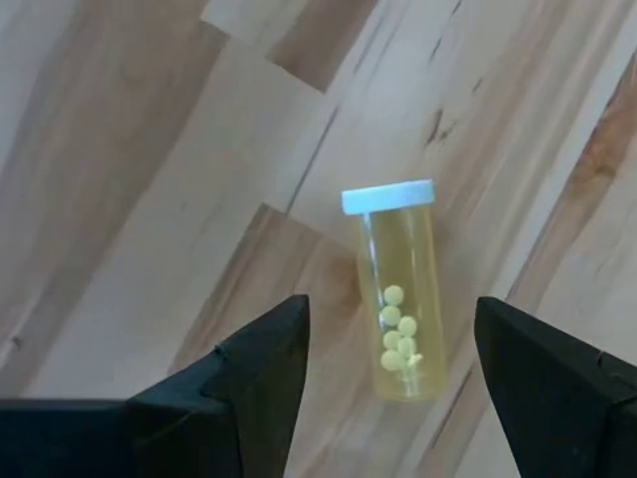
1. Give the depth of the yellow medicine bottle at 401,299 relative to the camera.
13.7 centimeters.
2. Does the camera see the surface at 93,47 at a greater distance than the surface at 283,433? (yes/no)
Yes.
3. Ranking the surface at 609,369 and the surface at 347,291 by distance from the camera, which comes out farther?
The surface at 347,291.
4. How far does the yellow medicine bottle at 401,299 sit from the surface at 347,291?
1.9 centimeters.
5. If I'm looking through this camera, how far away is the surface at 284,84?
14.1 centimeters.
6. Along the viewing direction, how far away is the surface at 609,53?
14.7 centimeters.
